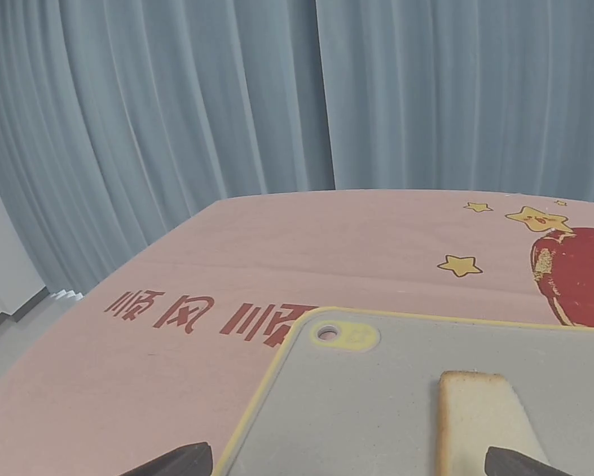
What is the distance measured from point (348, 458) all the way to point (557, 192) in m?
0.991

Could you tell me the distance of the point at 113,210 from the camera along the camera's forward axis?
1531 millimetres

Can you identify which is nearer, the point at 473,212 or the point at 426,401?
the point at 426,401

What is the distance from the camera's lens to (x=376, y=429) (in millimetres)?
112

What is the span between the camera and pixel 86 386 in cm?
18.5

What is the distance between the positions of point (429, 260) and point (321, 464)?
193mm

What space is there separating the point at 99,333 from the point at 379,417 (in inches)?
10.38

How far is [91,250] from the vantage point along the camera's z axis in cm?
183.0

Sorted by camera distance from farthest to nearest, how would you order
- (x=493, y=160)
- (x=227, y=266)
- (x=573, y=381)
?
(x=493, y=160)
(x=227, y=266)
(x=573, y=381)

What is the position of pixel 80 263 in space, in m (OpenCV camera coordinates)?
(-1.588, 0.113, 1.958)

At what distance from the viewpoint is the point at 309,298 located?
22.6 cm

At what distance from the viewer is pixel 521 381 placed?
0.366 feet

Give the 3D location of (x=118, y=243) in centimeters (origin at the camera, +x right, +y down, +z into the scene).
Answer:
(-106.7, -0.9, 167.4)

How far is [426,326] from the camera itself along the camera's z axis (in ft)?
0.548

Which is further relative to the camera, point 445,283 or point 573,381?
point 445,283

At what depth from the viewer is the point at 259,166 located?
1.064m

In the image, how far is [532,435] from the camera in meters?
0.079

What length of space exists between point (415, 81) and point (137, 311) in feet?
2.850

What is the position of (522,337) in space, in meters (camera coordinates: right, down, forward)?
(0.136, 0.055, 0.138)

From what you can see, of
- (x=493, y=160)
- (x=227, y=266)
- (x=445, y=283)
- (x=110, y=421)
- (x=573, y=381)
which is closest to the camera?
(x=573, y=381)

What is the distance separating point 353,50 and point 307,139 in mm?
301

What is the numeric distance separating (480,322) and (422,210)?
0.217 metres

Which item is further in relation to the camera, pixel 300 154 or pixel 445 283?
pixel 300 154
